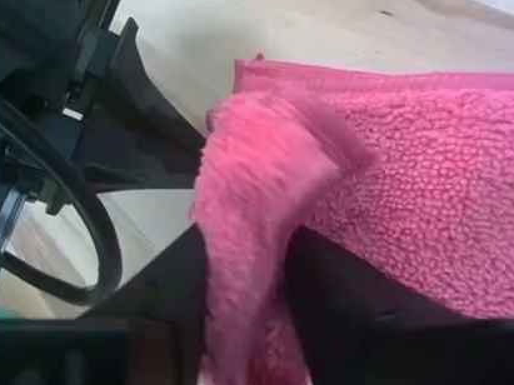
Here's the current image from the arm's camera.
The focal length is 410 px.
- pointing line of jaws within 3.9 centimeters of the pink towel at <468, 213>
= no
